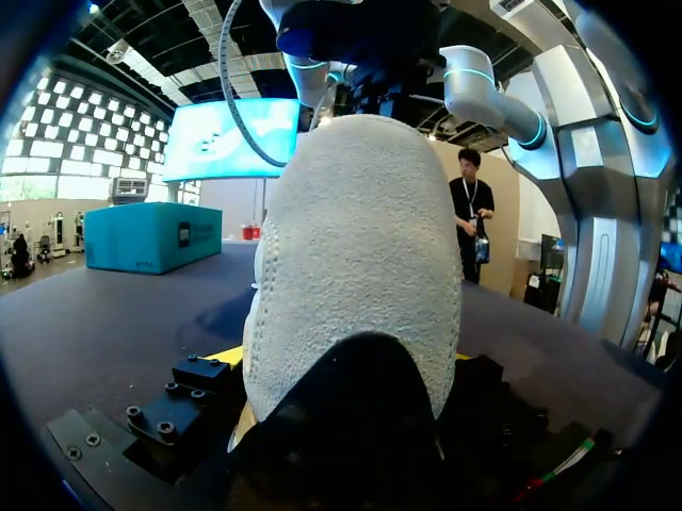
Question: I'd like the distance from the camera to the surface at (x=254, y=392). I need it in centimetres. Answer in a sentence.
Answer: The surface at (x=254, y=392) sits 6.5 cm from the camera.

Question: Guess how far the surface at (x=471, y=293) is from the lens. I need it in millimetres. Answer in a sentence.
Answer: Looking through the camera, the surface at (x=471, y=293) is about 343 mm away.

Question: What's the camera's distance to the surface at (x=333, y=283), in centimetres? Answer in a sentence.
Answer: From the viewpoint of this photo, the surface at (x=333, y=283) is 6.3 cm away.

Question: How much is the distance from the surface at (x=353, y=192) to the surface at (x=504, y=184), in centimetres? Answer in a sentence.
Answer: The surface at (x=504, y=184) lies at a distance from the surface at (x=353, y=192) of about 297.0 cm.

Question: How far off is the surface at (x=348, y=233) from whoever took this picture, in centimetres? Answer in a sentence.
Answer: The surface at (x=348, y=233) has a depth from the camera of 6.4 cm.

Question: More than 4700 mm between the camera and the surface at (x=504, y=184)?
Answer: No.

